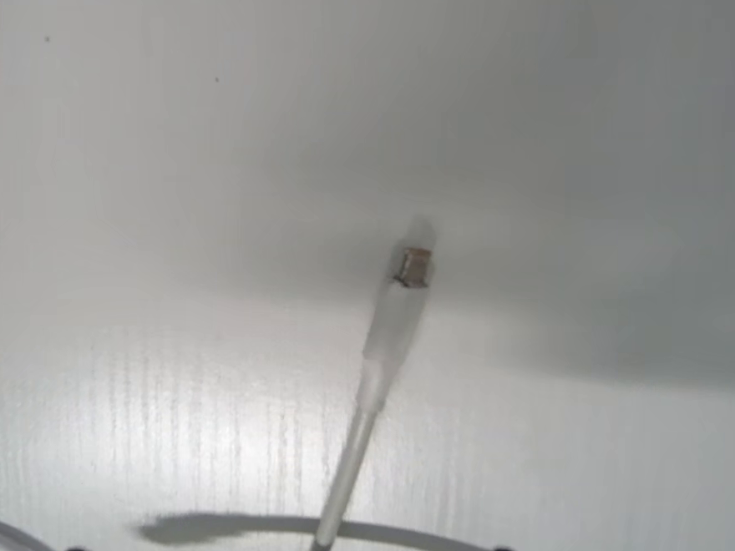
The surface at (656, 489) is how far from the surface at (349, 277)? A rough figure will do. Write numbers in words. Eight centimetres
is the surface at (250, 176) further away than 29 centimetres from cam Nope
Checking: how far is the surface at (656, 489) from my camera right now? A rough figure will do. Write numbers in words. Thirteen centimetres
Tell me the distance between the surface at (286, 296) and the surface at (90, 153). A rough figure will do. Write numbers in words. Six centimetres
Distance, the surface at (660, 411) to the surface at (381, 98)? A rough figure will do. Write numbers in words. Nine centimetres
